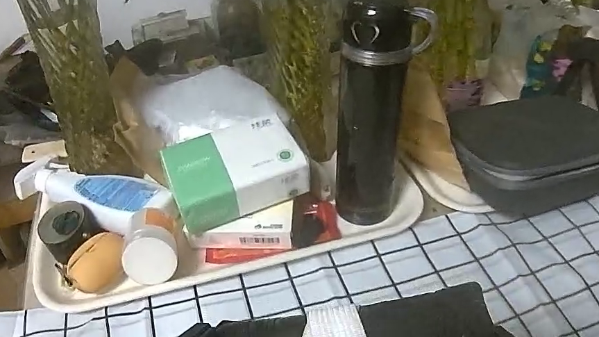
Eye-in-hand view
In reality, the cardboard box at (239,170) is 13.0 centimetres wide.
From the viewpoint of this photo, the cardboard box at (239,170) is 48.8 centimetres away.
